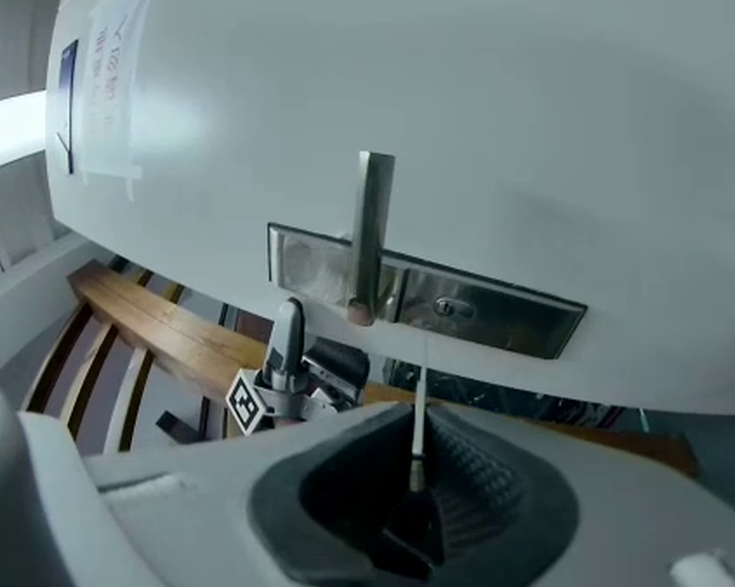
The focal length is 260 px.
- Would you say pixel x=334, y=47 sits under 110 mm away from the camera?
- No.
- Please identify which of pixel x=395, y=98 and pixel x=582, y=358 is nearest the camera. Reply in plain English.
- That would be pixel x=395, y=98.
- What's the distance to pixel x=381, y=56 from the camera position in millimetres? Reply in plain English.
- Roughly 158 mm.
- How far would I have to move to get from pixel x=582, y=358 to pixel x=562, y=125 in a straight line in millimetres? Reply in plain English.
- Straight line: 234 mm.
- what depth is pixel x=334, y=332 at
Use millimetres. Reply in plain English.
- Roughly 305 mm.
- Depth reading at pixel x=383, y=207 in millimetres? Reply in plain English.
- Around 163 mm.
- Length of the straight line joining pixel x=334, y=47 and pixel x=381, y=56 in millimetres? Reply in plain English.
- Just about 42 mm.
- Need depth of pixel x=562, y=125 from the camera. Use millimetres. Reply in plain English.
- It's roughly 138 mm from the lens.
